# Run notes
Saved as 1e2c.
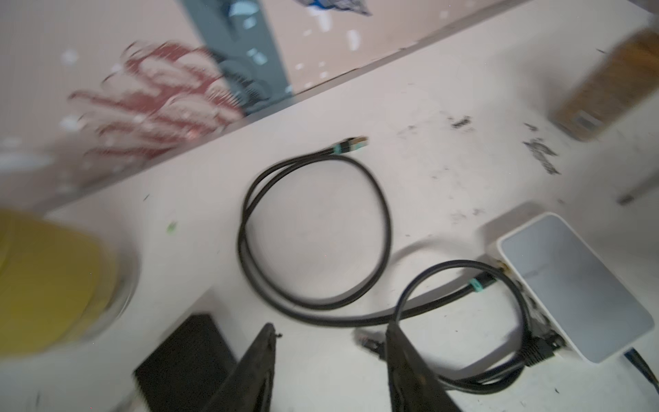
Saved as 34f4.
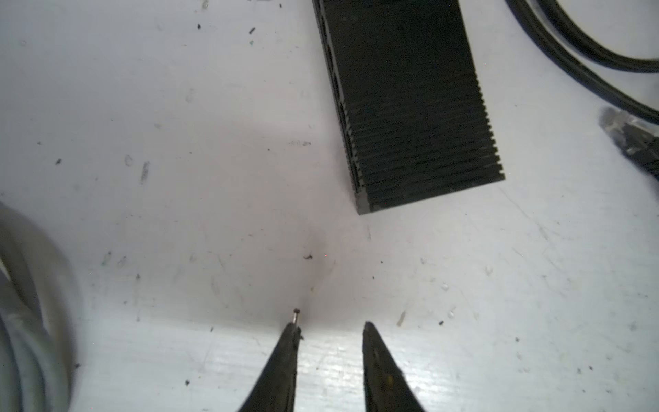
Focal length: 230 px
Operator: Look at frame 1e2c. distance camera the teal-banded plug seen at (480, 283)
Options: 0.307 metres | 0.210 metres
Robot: 0.210 metres
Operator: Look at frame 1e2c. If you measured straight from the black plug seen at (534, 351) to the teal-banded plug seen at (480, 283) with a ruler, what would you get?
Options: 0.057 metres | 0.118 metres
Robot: 0.057 metres
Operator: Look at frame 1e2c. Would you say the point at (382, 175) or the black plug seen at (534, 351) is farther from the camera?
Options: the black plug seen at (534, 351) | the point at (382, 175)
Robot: the point at (382, 175)
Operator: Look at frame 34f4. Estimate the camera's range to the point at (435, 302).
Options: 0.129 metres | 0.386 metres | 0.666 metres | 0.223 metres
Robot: 0.129 metres
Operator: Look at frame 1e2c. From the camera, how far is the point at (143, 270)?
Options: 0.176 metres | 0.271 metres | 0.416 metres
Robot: 0.271 metres
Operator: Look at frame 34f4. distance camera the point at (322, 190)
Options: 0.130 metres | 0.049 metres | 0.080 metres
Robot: 0.130 metres
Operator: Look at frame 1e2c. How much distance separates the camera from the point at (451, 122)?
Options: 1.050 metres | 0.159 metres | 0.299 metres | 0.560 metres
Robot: 0.299 metres
